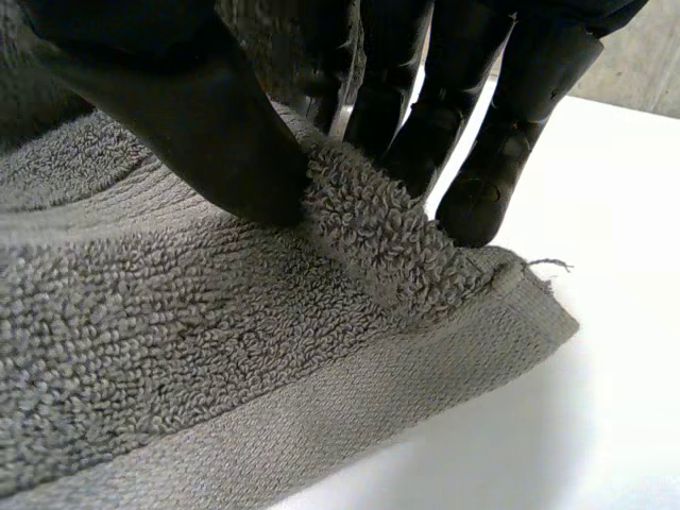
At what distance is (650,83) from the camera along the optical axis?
1.662 feet

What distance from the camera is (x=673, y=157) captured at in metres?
0.327

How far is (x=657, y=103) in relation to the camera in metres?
0.508

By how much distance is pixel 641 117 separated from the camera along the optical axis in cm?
46.5

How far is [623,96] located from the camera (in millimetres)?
531

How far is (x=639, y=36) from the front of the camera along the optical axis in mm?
503
